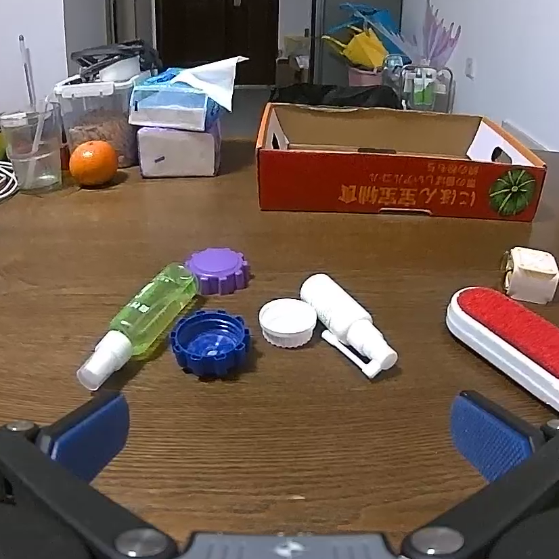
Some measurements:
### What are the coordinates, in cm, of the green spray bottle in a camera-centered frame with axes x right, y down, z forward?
(-10.7, 3.9, 33.9)

